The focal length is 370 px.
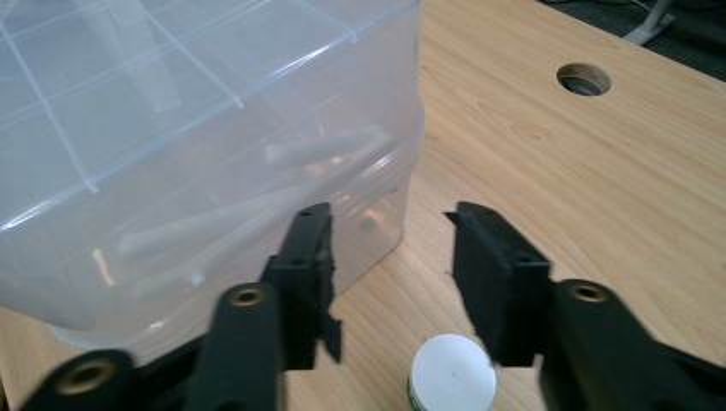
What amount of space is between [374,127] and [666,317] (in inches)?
9.01

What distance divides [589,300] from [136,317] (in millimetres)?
142

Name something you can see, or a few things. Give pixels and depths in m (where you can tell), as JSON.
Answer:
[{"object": "jar", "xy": [451, 375], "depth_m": 0.174}, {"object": "box wall", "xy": [206, 136]}]

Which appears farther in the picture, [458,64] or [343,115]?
[458,64]

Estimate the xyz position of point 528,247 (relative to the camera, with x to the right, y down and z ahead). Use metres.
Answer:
(0.035, 0.008, 0.077)

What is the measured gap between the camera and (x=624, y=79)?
357mm

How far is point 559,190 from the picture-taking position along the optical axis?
0.29m

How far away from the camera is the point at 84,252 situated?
110 mm

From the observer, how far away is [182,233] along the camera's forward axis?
130 mm

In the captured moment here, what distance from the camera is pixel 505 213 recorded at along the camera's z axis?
284 millimetres

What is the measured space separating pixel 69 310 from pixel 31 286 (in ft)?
0.05

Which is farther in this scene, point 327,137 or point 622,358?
point 327,137

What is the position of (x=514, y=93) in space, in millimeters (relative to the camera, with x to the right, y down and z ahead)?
(147, -109, 355)

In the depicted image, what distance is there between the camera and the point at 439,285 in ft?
0.84

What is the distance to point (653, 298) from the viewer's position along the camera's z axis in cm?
24.4

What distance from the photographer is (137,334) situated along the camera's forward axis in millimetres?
138

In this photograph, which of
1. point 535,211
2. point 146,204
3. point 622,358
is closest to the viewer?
point 622,358

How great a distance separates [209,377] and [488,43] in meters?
0.43
